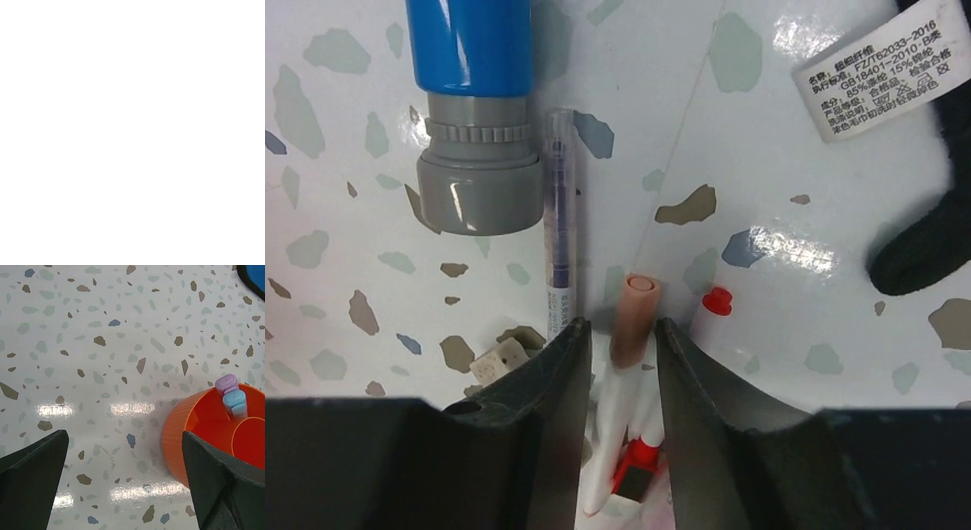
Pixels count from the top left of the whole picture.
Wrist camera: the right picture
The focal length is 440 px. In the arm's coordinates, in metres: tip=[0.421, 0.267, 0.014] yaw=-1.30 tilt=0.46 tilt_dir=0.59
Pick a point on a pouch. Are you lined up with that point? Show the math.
Pouch: at (928, 243)
Where the gripper would land: (622, 323)
Error right in the image ~ 0.086 m
Error up in the image ~ 0.036 m
Image right, in the arm's axes = (cos(yaw), sin(yaw)) = (cos(-1.30), sin(-1.30)) = (0.267, -0.964)
Image up, in the arm's axes = (-sin(yaw), cos(yaw)) = (0.964, 0.267)
Move = error right * image right + error up * image up = 0.086 * (0.267, -0.964) + 0.036 * (0.964, 0.267) = (0.058, -0.073) m
Target = tip + move = (0.421, 0.267) + (0.058, -0.073) = (0.479, 0.194) m
Length of the move = sqrt(0.058**2 + (-0.073)**2) = 0.093 m
Lined up (within 0.02 m)? 0.093 >= 0.02, so no
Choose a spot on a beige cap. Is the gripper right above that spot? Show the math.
Beige cap: at (633, 315)
Where the gripper would land: (622, 323)
Error right in the image ~ 0.004 m
Error up in the image ~ 0.007 m
Image right, in the arm's axes = (cos(yaw), sin(yaw)) = (cos(-1.30), sin(-1.30)) = (0.267, -0.964)
Image up, in the arm's axes = (-sin(yaw), cos(yaw)) = (0.964, 0.267)
Move = error right * image right + error up * image up = 0.004 * (0.267, -0.964) + 0.007 * (0.964, 0.267) = (0.008, -0.002) m
Target = tip + move = (0.421, 0.267) + (0.008, -0.002) = (0.429, 0.265) m
Length of the move = sqrt(0.008**2 + (-0.002)**2) = 0.008 m
Lined up (within 0.02 m)? 0.008 < 0.02, so yes
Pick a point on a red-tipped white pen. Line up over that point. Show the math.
Red-tipped white pen: at (715, 300)
Where the gripper would land: (622, 323)
Error right in the image ~ 0.030 m
Error up in the image ~ 0.012 m
Image right, in the arm's axes = (cos(yaw), sin(yaw)) = (cos(-1.30), sin(-1.30)) = (0.267, -0.964)
Image up, in the arm's axes = (-sin(yaw), cos(yaw)) = (0.964, 0.267)
Move = error right * image right + error up * image up = 0.030 * (0.267, -0.964) + 0.012 * (0.964, 0.267) = (0.020, -0.026) m
Target = tip + move = (0.421, 0.267) + (0.020, -0.026) = (0.441, 0.241) m
Length of the move = sqrt(0.020**2 + (-0.026)**2) = 0.033 m
Already lined up (within 0.02 m)? 0.033 >= 0.02, so no
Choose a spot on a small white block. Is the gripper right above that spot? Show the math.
Small white block: at (499, 356)
Where the gripper would land: (622, 323)
Error right in the image ~ -0.049 m
Error up in the image ~ -0.021 m
Image right, in the arm's axes = (cos(yaw), sin(yaw)) = (cos(-1.30), sin(-1.30)) = (0.267, -0.964)
Image up, in the arm's axes = (-sin(yaw), cos(yaw)) = (0.964, 0.267)
Move = error right * image right + error up * image up = -0.049 * (0.267, -0.964) + (-0.021) * (0.964, 0.267) = (-0.033, 0.042) m
Target = tip + move = (0.421, 0.267) + (-0.033, 0.042) = (0.388, 0.309) m
Length of the move = sqrt((-0.033)**2 + 0.042**2) = 0.053 m
Lined up (within 0.02 m)? 0.053 >= 0.02, so no
